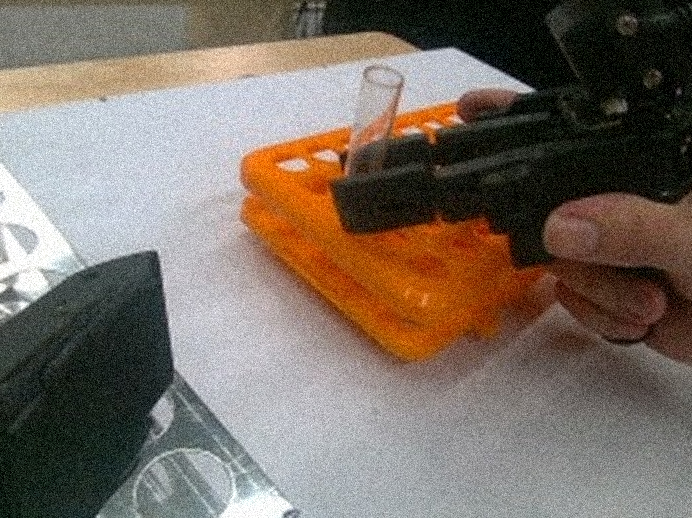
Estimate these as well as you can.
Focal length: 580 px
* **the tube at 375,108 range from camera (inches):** 9
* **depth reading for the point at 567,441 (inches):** 9
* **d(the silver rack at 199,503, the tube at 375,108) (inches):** 6
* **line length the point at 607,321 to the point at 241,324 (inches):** 6
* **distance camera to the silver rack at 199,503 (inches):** 5
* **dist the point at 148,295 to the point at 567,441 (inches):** 8
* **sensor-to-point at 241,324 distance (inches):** 10
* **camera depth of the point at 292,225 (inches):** 10
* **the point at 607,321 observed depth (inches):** 9
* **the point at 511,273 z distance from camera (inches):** 10
